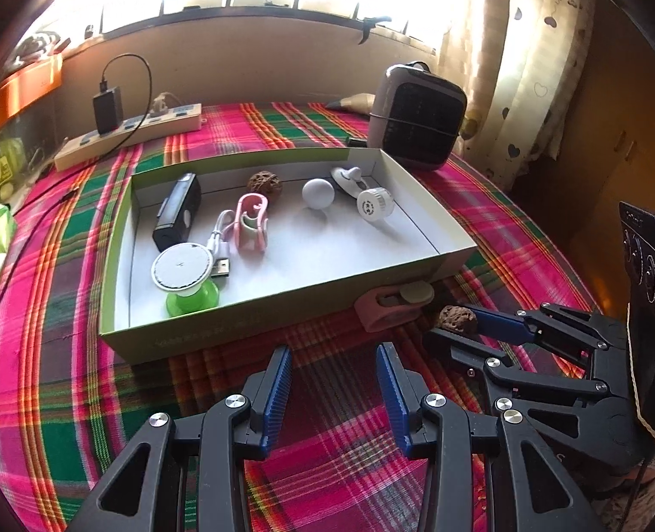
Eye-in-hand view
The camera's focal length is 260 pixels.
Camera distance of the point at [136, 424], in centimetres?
Depth: 8.8 centimetres.
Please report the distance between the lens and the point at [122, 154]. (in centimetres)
Estimated at 25.1 centimetres.
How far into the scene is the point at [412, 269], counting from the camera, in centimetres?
About 15.1 centimetres from the camera.
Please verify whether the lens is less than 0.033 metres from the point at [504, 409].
no
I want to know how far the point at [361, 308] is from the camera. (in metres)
0.145 metres or so.
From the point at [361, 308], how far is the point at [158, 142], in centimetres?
33.5 centimetres
